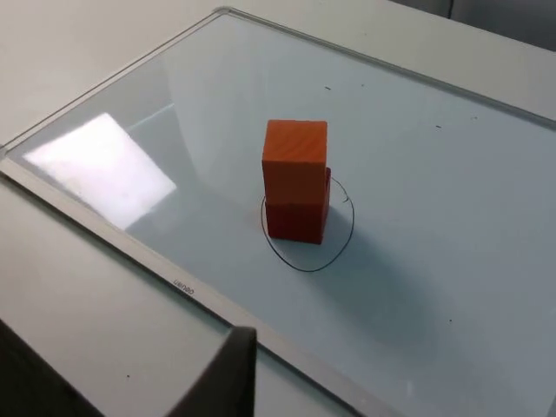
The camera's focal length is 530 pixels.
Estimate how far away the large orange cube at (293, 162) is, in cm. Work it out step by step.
Physical size ≈ 6.8 cm
Endpoints: (293, 203), (295, 120)
Size in the image = sqrt((295 - 293)^2 + (203 - 120)^2) = 83 px
Distance from the camera = focal length * physical size / size in the image = 530 * 6.8 / 83 = 43.4 cm
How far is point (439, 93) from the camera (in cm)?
62.4
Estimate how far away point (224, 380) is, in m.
0.091
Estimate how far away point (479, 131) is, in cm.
57.6
